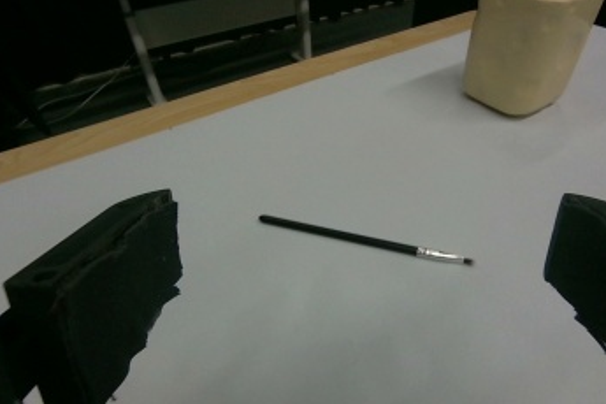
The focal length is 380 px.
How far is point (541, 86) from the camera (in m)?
0.35
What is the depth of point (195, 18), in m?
1.58
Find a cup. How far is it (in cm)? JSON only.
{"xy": [534, 20], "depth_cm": 31.4}
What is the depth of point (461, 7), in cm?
138.2
